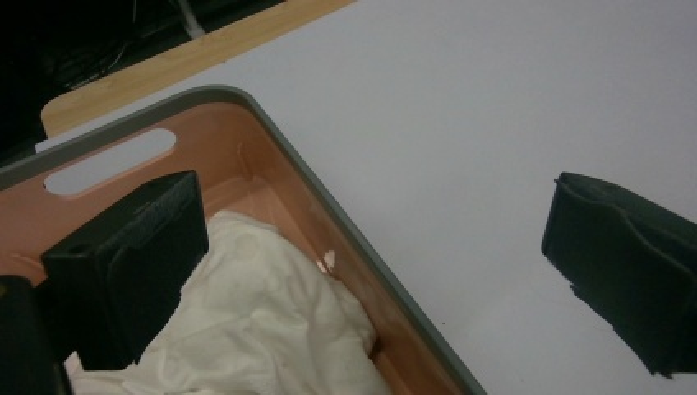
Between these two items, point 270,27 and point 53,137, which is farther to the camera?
point 270,27

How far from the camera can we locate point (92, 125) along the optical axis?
14.22 inches

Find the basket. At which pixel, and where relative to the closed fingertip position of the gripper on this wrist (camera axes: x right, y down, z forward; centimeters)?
(329, 198), offset (-2.0, -0.2, 7.0)

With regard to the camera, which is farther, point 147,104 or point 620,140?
point 147,104

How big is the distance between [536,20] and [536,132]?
19.1cm

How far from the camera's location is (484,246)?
0.26 metres

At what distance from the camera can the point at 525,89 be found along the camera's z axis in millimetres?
357

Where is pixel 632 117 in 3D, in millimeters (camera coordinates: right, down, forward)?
(262, -74, 328)

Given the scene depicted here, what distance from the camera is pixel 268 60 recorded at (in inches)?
15.99

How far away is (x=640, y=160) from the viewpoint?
11.77 inches

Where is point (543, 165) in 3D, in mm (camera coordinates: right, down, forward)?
(165, -27, 301)

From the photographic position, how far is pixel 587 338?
22.0cm

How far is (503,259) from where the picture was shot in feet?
0.83

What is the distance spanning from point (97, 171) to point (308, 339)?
0.877ft

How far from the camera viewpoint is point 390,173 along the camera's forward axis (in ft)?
1.00

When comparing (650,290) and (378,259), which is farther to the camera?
(378,259)

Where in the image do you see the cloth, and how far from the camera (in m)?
(263, 328), 0.187 m

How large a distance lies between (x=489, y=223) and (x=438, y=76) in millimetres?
181

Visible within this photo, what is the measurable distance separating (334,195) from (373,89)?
13.7 cm
